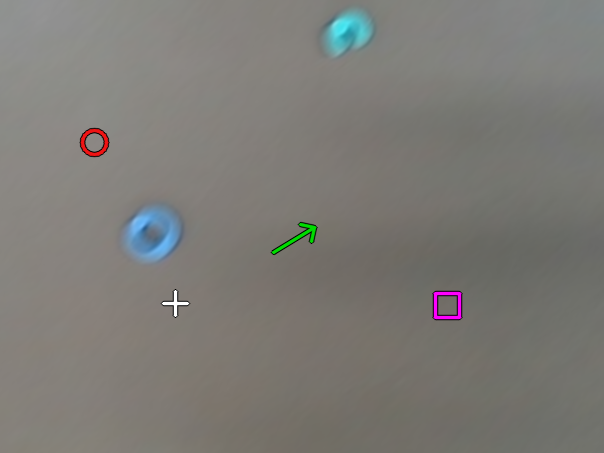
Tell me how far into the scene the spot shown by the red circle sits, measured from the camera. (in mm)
574 mm
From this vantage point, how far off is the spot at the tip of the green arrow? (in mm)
604 mm
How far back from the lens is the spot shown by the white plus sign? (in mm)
605 mm
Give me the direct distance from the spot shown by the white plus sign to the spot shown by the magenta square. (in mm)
186 mm
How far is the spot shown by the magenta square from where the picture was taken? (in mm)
627 mm
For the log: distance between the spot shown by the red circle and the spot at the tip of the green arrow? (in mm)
157 mm
